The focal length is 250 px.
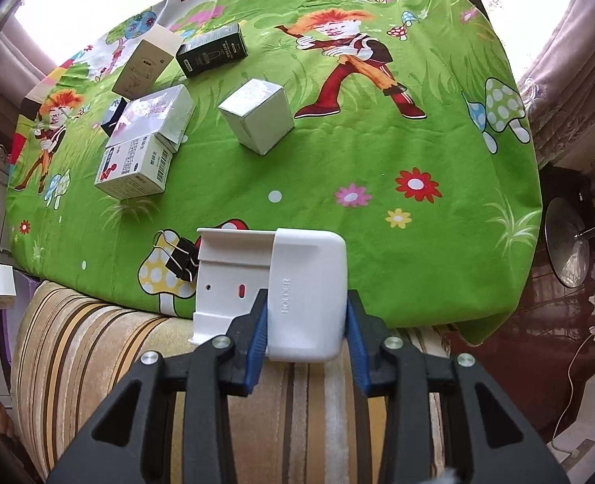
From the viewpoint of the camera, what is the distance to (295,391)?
11.2cm

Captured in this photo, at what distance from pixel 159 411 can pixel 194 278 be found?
4.90 inches

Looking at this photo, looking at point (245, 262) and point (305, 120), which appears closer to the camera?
point (245, 262)

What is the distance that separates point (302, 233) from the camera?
11.4cm

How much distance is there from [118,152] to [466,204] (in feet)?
0.975

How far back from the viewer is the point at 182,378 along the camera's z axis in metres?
0.066

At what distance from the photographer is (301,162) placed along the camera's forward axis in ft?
0.600

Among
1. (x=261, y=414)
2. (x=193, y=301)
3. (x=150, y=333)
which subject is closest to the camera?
(x=261, y=414)

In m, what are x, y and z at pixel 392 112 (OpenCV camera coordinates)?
(0.083, -0.114, 0.184)

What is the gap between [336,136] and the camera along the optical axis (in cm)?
18.5

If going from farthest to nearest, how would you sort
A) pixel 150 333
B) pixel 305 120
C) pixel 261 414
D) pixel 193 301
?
1. pixel 305 120
2. pixel 193 301
3. pixel 150 333
4. pixel 261 414

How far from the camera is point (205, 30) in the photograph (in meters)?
0.289

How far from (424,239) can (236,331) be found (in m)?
0.133

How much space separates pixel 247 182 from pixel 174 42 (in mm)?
228

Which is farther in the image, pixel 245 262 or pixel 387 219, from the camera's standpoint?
pixel 387 219

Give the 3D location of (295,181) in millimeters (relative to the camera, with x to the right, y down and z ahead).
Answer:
(-2, -45, 179)

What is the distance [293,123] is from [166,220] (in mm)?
134

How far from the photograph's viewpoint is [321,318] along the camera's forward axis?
4.06 inches

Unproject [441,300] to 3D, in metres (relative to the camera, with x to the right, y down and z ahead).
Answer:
(0.096, 0.040, 0.142)

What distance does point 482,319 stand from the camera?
156 millimetres

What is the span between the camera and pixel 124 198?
0.200 meters

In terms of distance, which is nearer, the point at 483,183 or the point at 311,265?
the point at 311,265

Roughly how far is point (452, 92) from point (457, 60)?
0.057 meters
